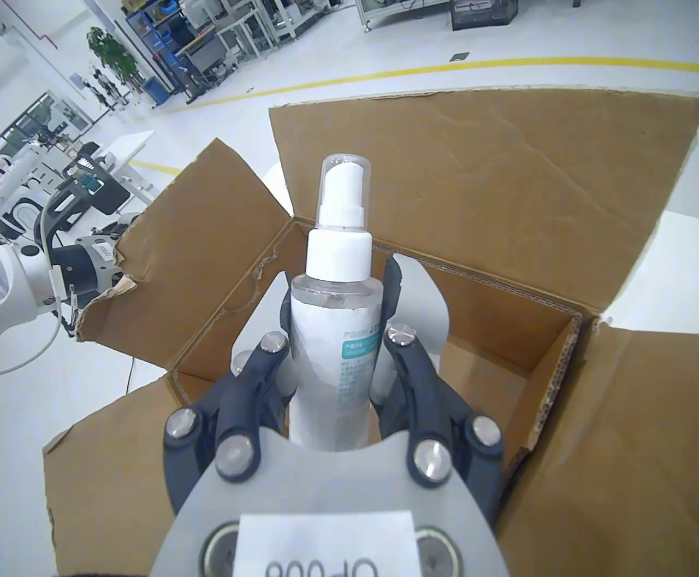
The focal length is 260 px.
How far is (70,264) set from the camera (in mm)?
261

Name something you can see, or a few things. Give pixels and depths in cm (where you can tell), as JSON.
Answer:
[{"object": "potted green plant", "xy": [117, 55], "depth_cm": 409.8}, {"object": "see-through cap", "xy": [366, 188]}]

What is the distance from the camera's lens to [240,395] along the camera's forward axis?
0.072 m

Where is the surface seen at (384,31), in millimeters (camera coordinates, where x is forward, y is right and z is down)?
(2615, 507, -2645)

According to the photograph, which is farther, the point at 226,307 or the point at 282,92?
the point at 282,92

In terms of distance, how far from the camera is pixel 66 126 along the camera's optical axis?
4578 mm

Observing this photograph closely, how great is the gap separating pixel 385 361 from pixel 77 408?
2252 mm

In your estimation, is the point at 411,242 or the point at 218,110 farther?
the point at 218,110

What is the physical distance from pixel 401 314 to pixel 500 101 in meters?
0.127

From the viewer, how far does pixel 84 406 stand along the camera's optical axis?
1494 mm

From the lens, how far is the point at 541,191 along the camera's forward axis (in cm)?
13.9

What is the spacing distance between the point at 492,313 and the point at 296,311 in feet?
0.645

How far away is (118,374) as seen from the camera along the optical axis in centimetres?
151.7

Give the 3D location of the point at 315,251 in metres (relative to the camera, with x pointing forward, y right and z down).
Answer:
(0.103, -0.009, -0.012)

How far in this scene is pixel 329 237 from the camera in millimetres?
99

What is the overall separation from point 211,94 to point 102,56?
2.070m

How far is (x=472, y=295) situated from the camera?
0.223 metres

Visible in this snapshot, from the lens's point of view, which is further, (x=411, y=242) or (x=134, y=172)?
(x=134, y=172)
